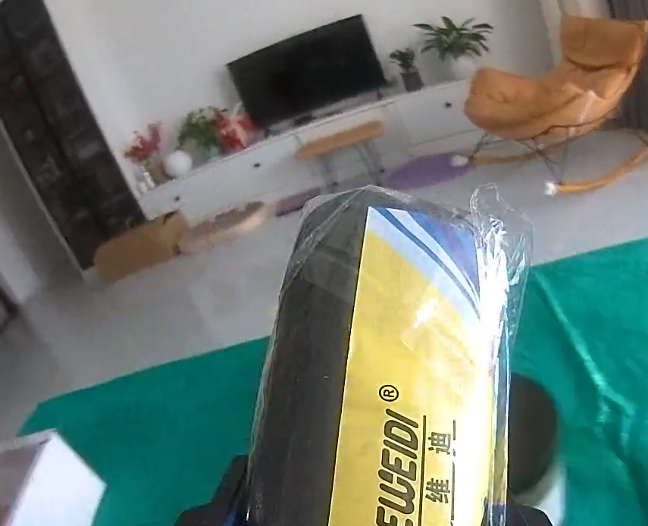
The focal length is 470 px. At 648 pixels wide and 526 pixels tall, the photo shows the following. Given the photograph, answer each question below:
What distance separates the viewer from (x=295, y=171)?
2765 millimetres

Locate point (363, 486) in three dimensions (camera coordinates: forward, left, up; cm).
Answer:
(7.9, -0.7, -4.1)

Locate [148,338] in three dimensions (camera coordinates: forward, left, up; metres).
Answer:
(2.034, 0.808, -0.322)

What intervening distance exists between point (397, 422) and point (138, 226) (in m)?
3.07

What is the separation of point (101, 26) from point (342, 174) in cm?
193.2

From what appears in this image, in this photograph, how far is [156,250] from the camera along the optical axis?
2.78m

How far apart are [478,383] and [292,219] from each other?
248.2 centimetres

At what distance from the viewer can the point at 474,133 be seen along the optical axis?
8.265 ft

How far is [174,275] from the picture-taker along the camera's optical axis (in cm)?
254.9

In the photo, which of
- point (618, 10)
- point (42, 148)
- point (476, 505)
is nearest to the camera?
point (476, 505)

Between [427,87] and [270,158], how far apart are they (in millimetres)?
995

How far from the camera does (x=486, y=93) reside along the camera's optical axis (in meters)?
1.89

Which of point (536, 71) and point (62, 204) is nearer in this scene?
point (536, 71)

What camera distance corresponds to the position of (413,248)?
0.11 metres

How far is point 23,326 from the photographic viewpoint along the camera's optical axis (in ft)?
10.22

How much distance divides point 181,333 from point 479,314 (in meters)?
1.96

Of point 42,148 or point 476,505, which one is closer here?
point 476,505

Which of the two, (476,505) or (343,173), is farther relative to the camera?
(343,173)

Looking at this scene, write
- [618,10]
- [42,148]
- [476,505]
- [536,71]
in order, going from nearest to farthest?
[476,505] → [618,10] → [536,71] → [42,148]

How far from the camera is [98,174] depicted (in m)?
2.97

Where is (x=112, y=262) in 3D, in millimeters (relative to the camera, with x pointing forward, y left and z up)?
(2867, 1385, 45)

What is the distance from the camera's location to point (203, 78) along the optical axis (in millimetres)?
2732

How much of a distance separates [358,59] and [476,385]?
276.6 cm
